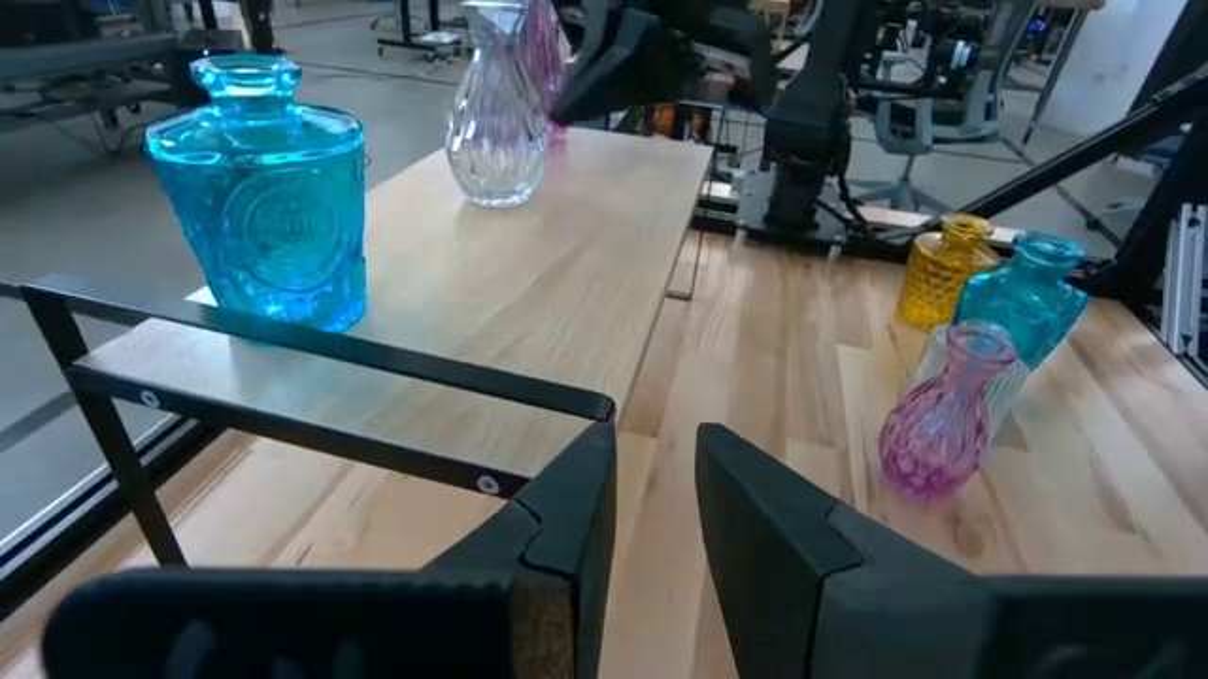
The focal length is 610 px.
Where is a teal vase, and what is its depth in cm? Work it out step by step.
Position in the image: (1022, 295)
Endpoints: (994, 270), (1077, 319)
Apparent size = √((1077 - 994)² + (319 - 270)²) = 96 px
Actual size ≈ 6.8 cm
Distance from the camera = focal length · actual size / apparent size = 610 · 6.8 / 96 = 43.2 cm
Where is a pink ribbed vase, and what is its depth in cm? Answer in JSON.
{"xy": [538, 44], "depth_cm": 34.3}
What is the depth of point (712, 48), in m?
0.350
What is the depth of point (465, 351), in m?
0.243
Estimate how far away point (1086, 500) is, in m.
0.405
